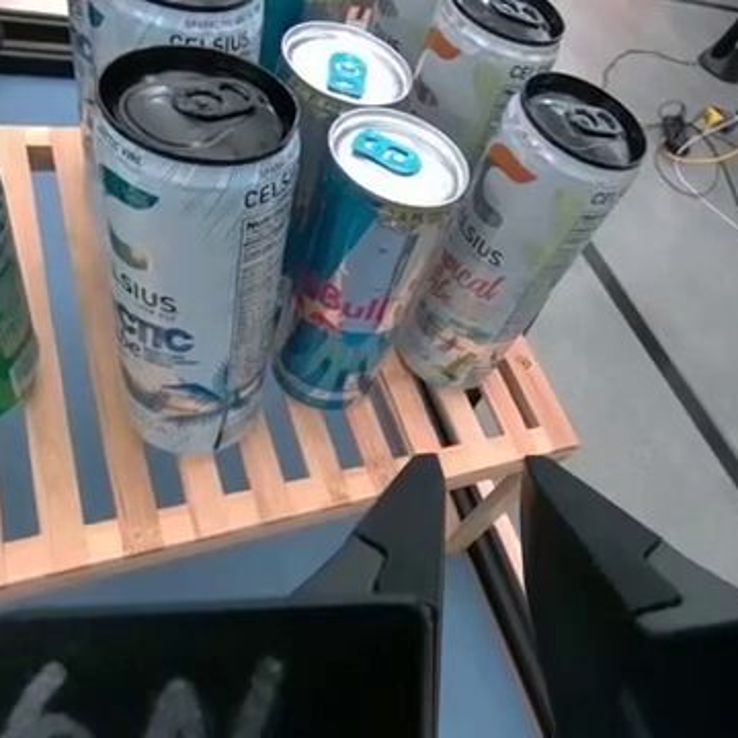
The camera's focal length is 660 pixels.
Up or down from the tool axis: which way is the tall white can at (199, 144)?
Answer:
up
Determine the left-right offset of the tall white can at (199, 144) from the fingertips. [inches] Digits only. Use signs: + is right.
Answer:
-2.9
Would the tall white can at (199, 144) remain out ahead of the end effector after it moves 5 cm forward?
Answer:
yes
